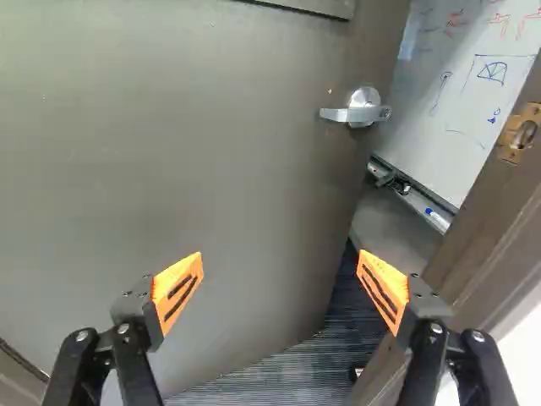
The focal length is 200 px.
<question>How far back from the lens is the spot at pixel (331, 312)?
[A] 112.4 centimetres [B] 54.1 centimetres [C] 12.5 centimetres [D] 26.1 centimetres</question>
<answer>A</answer>
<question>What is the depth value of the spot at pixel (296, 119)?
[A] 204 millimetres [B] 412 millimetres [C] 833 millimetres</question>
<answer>B</answer>
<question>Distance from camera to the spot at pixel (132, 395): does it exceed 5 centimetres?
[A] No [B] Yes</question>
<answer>B</answer>
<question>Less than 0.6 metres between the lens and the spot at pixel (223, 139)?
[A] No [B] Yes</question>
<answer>B</answer>
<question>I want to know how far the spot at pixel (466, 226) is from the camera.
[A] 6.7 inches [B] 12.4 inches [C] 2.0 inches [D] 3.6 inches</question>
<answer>B</answer>
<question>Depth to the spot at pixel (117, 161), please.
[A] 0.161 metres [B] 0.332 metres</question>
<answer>B</answer>
